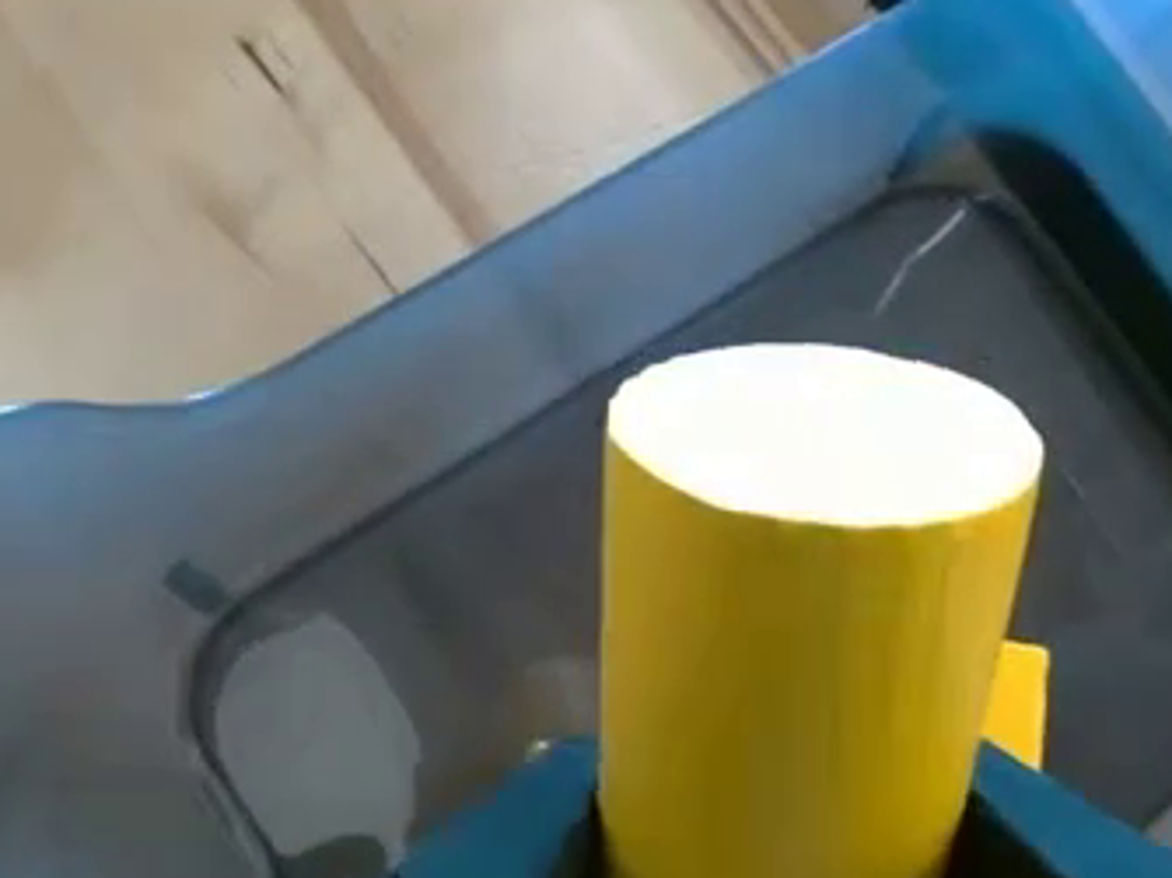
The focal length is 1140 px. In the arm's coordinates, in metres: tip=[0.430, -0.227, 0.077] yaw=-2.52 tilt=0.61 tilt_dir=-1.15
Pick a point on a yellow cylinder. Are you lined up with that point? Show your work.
Yellow cylinder: pixel (809, 739)
Where the gripper would land if lowered vertically: (767, 776)
Error right in the image ≈ -0.005 m (measured in the arm's xy plane; from this camera angle, the point appears right of the landing spot)
Error up in the image ≈ 0.000 m
Image right, in the arm's axes = (cos(yaw), sin(yaw)) = (cos(-2.52), sin(-2.52)) = (-0.813, -0.582)
Image up, in the arm's axes = (-sin(yaw), cos(yaw)) = (0.582, -0.813)
Move = error right × image right + error up × image up = -0.005 × (-0.813, -0.582) + 0.000 × (0.582, -0.813) = (0.004, 0.003) m
Target = tip + move = (0.430, -0.227) + (0.004, 0.003) = (0.434, -0.224) m
Distance to move = √(0.004² + 0.003²) = 0.005 m
Lined up (within 0.02 m)? 0.005 < 0.02, so yes
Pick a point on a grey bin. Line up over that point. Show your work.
Grey bin: pixel (43, 582)
Where the gripper would land if lowered vertically: (767, 776)
Error right in the image ≈ -0.078 m
Error up in the image ≈ 0.022 m
Image right, in the arm's axes = (cos(yaw), sin(yaw)) = (cos(-2.52), sin(-2.52)) = (-0.813, -0.582)
Image up, in the arm's axes = (-sin(yaw), cos(yaw)) = (0.582, -0.813)
Move = error right × image right + error up × image up = -0.078 × (-0.813, -0.582) + 0.022 × (0.582, -0.813) = (0.076, 0.028) m
Target = tip + move = (0.430, -0.227) + (0.076, 0.028) = (0.506, -0.199) m
Distance to move = √(0.076² + 0.028²) = 0.081 m
Already lined up (within 0.02 m)? 0.081 ≥ 0.02, so no
